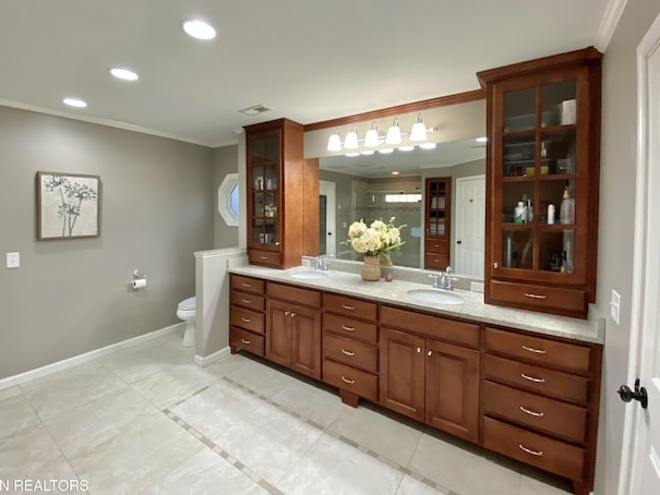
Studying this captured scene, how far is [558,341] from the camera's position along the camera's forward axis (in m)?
1.68

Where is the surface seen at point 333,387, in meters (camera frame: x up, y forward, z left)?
(-1.21, 2.76, -0.03)

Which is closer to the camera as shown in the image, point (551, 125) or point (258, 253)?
point (551, 125)

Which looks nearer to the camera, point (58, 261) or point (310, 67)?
point (310, 67)

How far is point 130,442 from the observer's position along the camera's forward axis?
2.07m

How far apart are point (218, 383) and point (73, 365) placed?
1.55m

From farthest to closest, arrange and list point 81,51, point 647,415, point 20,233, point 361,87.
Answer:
point 20,233 → point 361,87 → point 81,51 → point 647,415

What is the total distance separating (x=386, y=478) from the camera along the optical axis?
1.82 metres

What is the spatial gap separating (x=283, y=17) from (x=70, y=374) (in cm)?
345

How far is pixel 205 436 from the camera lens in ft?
7.00

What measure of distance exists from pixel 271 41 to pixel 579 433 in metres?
2.60

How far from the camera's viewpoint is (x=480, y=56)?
1.82 metres

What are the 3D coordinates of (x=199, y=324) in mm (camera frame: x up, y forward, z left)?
(-761, 3152, 1295)

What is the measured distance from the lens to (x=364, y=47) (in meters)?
1.74

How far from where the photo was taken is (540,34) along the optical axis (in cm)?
160

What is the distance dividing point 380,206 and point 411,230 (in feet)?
1.19

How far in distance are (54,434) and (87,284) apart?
1498 millimetres

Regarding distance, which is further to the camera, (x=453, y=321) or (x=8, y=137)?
(x=8, y=137)

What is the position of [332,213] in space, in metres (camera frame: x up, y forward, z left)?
(0.36, 3.31, -0.02)

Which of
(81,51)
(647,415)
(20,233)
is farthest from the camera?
(20,233)

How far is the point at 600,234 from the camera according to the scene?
1.71 metres

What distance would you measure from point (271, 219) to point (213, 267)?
75 centimetres

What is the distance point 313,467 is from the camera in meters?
1.89
